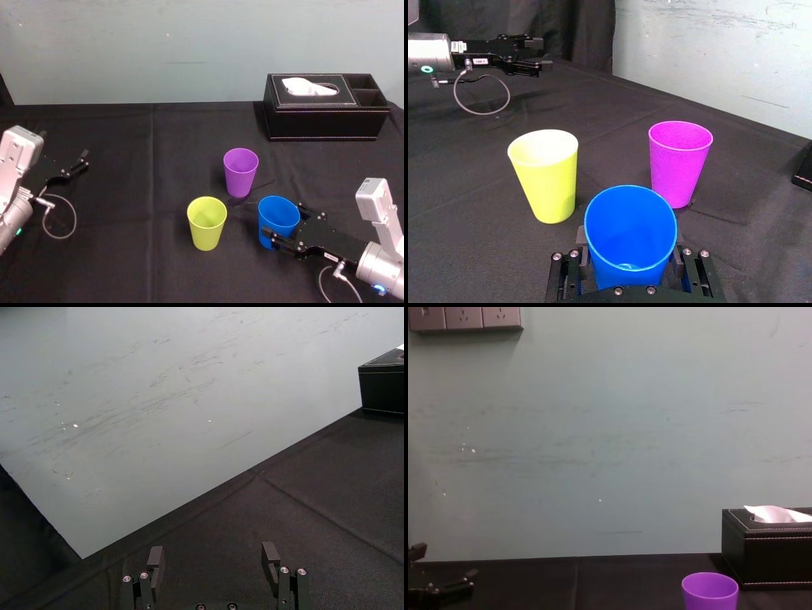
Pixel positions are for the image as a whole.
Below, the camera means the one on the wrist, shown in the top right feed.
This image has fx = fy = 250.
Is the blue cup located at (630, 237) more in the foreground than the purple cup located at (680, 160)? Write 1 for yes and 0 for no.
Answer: 1
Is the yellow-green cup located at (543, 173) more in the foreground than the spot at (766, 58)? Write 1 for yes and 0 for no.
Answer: 1
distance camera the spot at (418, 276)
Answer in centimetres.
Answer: Approximately 20.9 centimetres
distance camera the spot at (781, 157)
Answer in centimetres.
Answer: Approximately 36.3 centimetres
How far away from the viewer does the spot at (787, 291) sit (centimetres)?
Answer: Approximately 20.1 centimetres
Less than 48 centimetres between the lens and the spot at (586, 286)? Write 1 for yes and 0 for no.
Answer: 1
